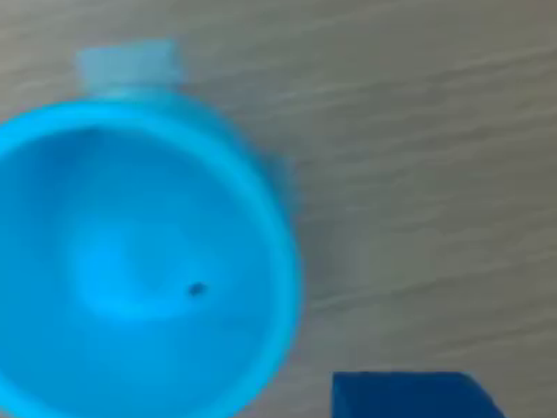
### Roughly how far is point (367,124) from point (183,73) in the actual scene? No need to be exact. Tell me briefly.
Between point (367,124) and point (183,73), the distance is 6 cm.

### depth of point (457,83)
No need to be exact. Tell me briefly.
The camera is separated from point (457,83) by 28 cm.

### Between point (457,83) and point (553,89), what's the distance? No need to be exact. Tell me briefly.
Point (553,89) lies at a distance from point (457,83) of about 3 cm.

